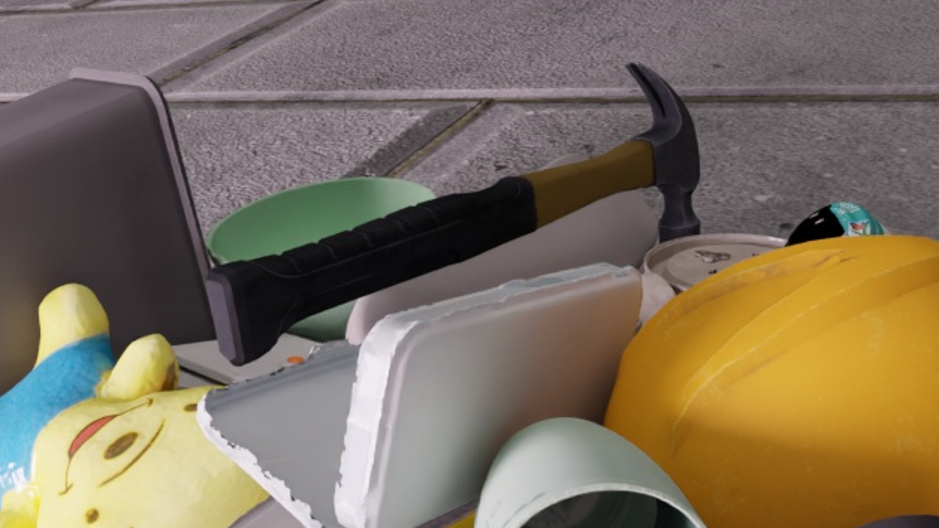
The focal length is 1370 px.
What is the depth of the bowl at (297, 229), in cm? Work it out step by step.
Edge pixels: (402, 179), (299, 336)
Actual span: about 12.2 cm
Apparent span = sqrt((402 - 299)^2 + (336 - 179)^2) = 188 px
Depth = focal length * actual span / apparent span = 1370 * 12.2 / 188 = 88.9 cm
